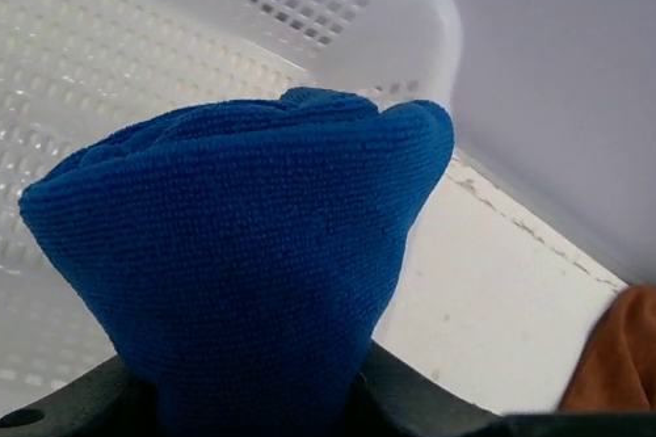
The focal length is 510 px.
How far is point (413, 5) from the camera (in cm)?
26.5
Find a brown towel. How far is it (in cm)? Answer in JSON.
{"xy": [642, 356], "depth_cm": 46.4}
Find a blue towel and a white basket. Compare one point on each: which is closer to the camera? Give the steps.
Blue towel: pixel (227, 235), depth ≈ 7.9 cm
White basket: pixel (33, 28), depth ≈ 28.8 cm
Compare the depths: 7.9 < 28.8
Closer: blue towel
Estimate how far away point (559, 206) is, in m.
0.434
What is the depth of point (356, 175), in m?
0.085
